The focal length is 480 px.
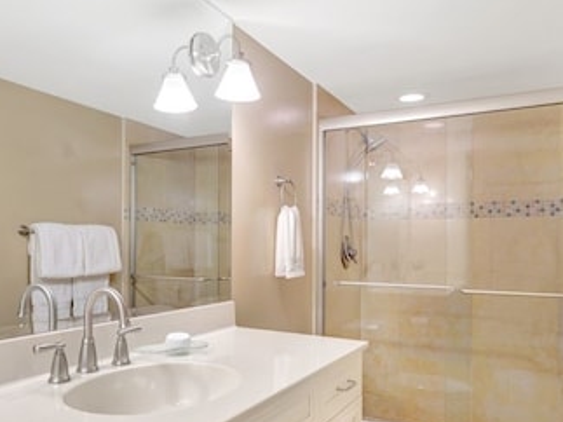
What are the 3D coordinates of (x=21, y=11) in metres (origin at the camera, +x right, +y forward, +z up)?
(-0.67, 1.25, 0.51)

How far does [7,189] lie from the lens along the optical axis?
3.73 feet

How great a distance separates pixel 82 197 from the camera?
4.38 feet

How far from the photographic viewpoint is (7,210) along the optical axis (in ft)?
3.72

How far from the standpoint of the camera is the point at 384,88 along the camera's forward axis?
9.05 ft

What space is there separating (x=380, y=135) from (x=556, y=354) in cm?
160

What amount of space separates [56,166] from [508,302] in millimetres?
2544

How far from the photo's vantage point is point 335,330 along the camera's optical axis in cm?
278

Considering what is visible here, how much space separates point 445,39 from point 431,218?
1.21 m

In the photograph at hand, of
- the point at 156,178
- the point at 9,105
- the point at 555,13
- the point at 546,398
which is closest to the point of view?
the point at 9,105

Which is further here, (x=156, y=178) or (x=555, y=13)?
(x=555, y=13)

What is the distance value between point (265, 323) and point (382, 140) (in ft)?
4.89

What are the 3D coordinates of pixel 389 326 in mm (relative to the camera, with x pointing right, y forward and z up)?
(670, 3010, -741)

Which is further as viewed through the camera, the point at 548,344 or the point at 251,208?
the point at 548,344

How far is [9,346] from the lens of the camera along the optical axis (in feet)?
3.56

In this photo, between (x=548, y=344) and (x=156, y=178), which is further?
(x=548, y=344)

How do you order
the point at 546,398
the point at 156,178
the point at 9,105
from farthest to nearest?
the point at 546,398
the point at 156,178
the point at 9,105

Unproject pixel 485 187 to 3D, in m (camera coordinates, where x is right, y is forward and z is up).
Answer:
(1.20, 2.96, 0.12)

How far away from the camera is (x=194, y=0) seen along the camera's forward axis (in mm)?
1791

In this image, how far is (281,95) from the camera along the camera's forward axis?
94.7 inches

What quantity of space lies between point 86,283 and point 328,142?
1831mm

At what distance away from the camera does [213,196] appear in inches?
74.5

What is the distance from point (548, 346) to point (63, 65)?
2.76 m
